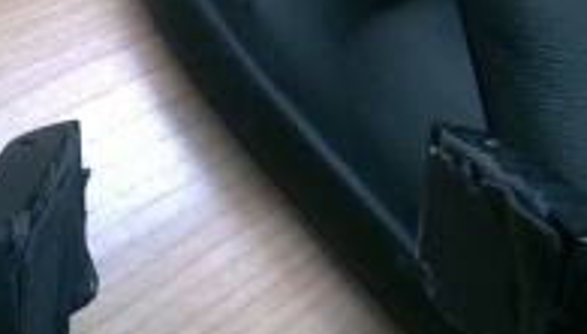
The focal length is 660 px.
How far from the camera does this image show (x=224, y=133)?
16.1 centimetres

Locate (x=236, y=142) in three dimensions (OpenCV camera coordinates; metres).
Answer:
(-0.015, -0.006, 0.162)

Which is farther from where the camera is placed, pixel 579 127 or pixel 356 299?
pixel 356 299

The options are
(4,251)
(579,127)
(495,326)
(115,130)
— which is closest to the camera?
(4,251)

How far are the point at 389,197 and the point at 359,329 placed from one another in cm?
3.4

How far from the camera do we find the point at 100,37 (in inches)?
6.20

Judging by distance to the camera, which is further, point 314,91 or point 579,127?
point 314,91

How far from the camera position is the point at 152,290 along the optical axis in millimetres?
142

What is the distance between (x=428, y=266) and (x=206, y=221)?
0.200 feet

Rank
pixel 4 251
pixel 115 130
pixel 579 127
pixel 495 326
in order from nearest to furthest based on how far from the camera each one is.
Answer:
pixel 4 251, pixel 495 326, pixel 579 127, pixel 115 130

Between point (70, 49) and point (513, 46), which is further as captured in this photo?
point (70, 49)

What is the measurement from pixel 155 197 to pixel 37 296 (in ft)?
0.238

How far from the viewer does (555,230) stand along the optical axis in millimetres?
79

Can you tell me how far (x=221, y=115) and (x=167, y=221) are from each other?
28 mm

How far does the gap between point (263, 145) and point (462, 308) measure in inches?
2.51

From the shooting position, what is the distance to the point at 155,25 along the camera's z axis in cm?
16.4

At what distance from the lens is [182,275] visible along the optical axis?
146 millimetres

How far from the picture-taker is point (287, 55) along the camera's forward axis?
0.156 metres

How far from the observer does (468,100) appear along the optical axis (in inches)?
6.86

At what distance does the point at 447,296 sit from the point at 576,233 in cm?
2.9

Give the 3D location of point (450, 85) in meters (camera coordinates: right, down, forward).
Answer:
(0.039, -0.021, 0.174)

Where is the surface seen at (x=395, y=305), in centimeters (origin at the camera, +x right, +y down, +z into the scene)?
(2.2, 3.1, 15.3)

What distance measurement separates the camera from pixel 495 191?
0.293ft
